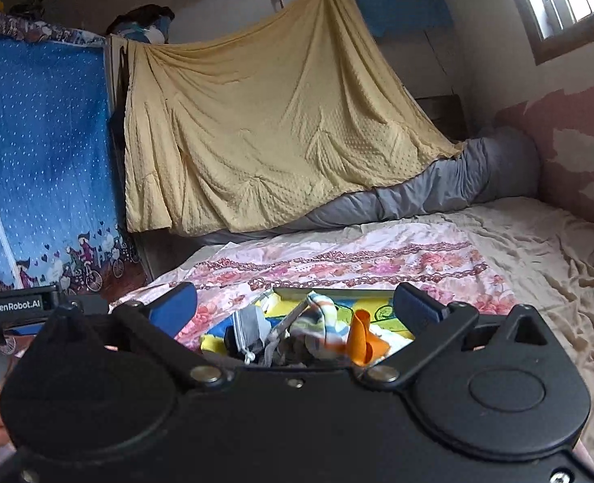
depth to the surface at column 251, row 131 - 1.47 meters
the surface at column 141, row 223 → the surface at column 138, row 218 length - 0.03 meters
spatial distance the surface at column 356, row 210 to the surface at column 204, row 116 - 0.96 meters
nearer the camera, the surface at column 204, row 116 or the surface at column 420, row 199 - the surface at column 420, row 199
the surface at column 548, row 193-the surface at column 141, row 223 closer to camera - the surface at column 548, row 193
